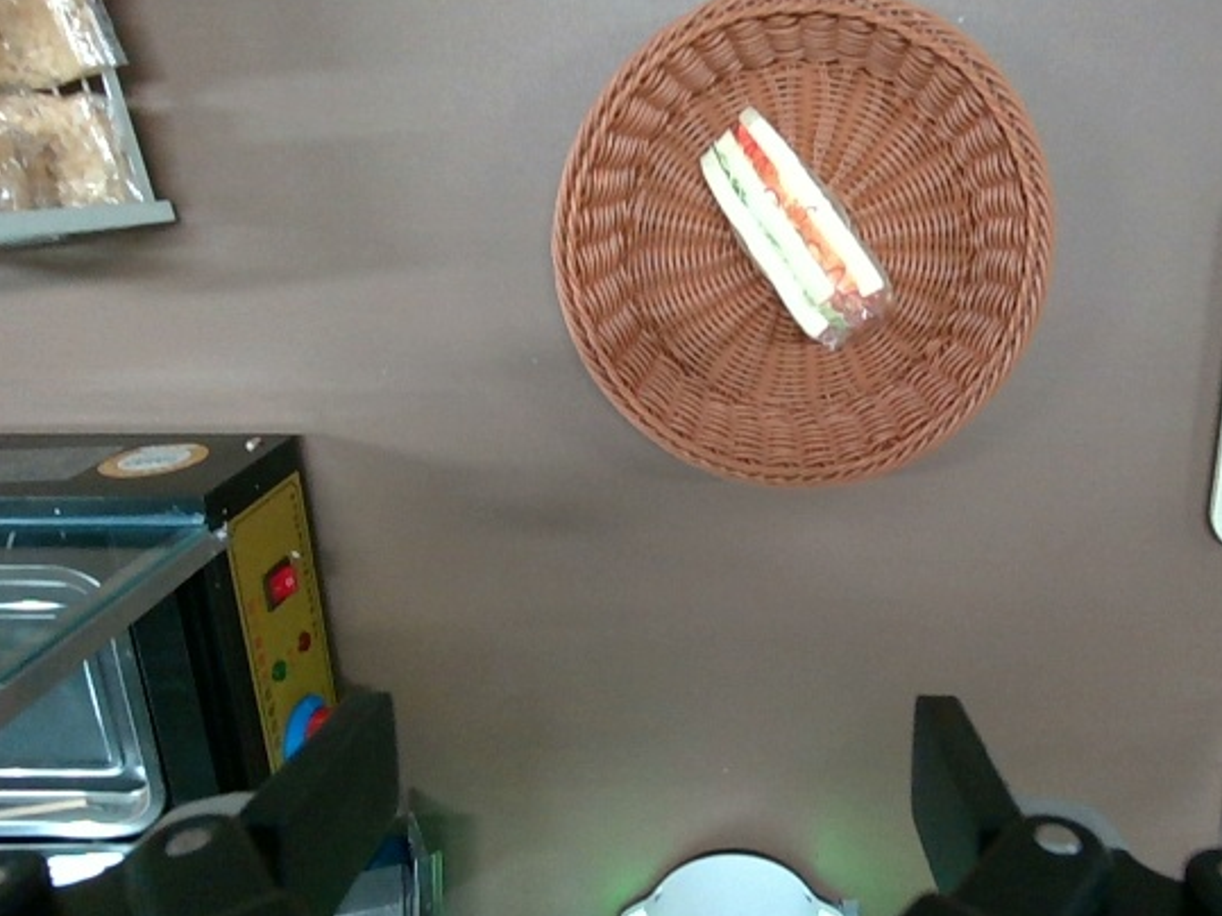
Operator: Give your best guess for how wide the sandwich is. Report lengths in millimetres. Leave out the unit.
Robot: 52
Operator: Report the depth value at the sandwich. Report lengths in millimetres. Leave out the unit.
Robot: 473
